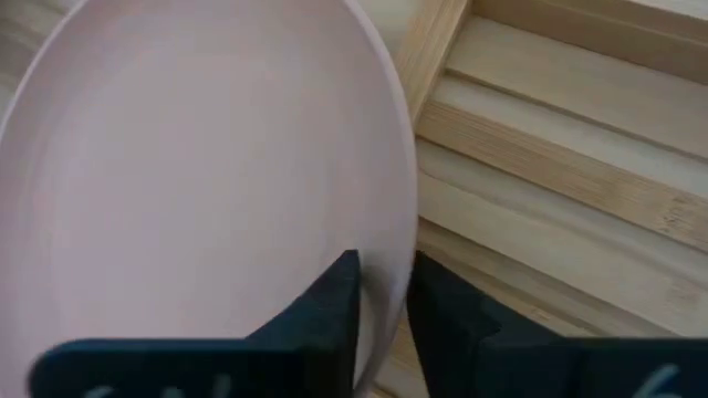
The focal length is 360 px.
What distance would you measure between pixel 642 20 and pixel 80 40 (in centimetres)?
20.8

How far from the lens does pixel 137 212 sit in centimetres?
15.3

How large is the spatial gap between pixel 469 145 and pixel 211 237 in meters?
0.103

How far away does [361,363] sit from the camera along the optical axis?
0.311 ft

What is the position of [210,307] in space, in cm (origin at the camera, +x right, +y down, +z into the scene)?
(-5.5, 4.1, 13.9)

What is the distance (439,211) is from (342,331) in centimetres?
7.2

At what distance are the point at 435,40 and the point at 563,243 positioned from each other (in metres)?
0.077

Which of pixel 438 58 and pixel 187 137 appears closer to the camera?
pixel 438 58

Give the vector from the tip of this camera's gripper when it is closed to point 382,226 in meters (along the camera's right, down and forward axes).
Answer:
(-0.002, -0.011, -0.006)

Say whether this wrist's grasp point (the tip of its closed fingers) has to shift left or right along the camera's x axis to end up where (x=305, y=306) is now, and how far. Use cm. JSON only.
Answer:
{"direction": "left", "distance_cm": 1.9}

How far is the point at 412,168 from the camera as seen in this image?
0.090m

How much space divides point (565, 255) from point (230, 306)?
0.118 meters

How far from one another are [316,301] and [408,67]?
0.086 m

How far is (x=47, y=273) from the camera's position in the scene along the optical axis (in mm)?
156

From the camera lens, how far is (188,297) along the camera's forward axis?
0.467ft

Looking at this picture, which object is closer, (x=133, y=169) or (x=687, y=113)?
(x=687, y=113)

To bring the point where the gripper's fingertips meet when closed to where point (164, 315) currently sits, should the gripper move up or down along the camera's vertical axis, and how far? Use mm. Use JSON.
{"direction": "down", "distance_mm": 28}

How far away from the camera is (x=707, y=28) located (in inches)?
3.86

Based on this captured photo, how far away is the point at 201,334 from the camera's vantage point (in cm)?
13.9

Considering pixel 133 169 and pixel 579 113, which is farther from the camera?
pixel 133 169

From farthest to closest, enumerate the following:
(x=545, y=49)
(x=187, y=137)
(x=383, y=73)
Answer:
(x=187, y=137) → (x=545, y=49) → (x=383, y=73)

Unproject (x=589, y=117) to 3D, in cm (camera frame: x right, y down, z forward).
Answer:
(7.6, -2.7, 11.4)

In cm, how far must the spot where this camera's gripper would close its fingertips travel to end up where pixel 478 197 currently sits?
3.9

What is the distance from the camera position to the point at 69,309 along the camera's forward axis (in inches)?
6.03

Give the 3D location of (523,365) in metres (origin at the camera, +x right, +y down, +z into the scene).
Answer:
(0.023, 0.022, 0.048)

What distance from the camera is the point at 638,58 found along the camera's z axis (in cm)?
11.3

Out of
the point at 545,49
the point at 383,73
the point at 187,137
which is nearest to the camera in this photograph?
the point at 383,73
